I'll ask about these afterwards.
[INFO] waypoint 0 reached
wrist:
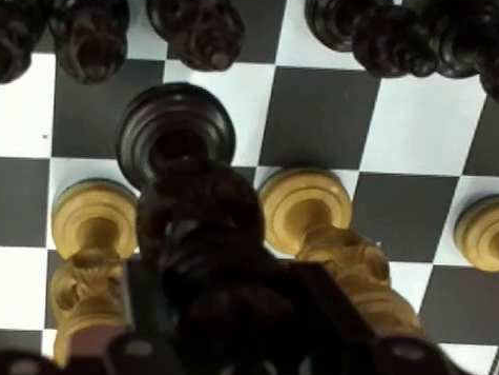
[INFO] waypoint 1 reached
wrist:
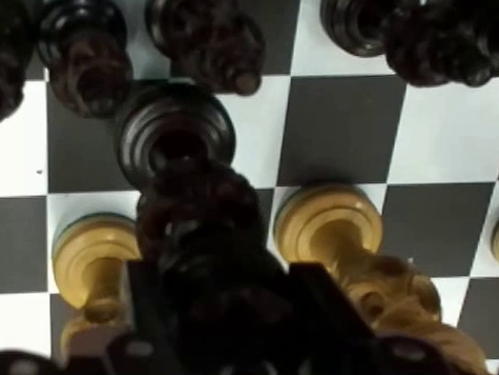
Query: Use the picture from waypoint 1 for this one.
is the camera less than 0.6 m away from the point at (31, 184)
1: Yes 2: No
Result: 1
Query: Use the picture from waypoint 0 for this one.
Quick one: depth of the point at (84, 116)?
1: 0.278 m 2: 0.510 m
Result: 1
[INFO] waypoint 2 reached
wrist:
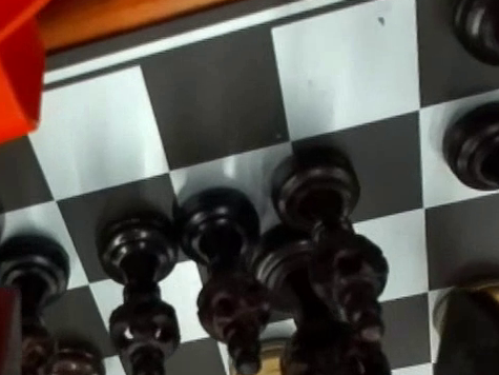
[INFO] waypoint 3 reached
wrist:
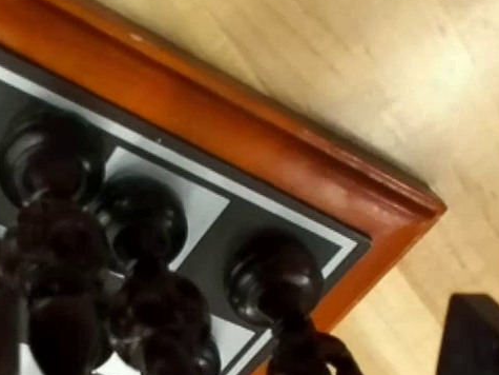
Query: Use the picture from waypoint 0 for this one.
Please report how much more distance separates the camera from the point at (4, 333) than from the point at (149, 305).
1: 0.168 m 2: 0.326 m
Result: 1
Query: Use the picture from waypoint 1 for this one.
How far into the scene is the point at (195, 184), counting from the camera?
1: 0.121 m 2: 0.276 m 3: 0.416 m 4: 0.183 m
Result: 4
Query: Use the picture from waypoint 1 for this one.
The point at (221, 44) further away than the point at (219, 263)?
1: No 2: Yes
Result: 2
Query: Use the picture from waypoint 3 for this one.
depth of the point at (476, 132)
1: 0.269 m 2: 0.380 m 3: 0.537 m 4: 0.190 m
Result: 1
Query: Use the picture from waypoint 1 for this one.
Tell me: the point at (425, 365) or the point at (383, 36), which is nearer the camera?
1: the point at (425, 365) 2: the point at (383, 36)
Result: 1
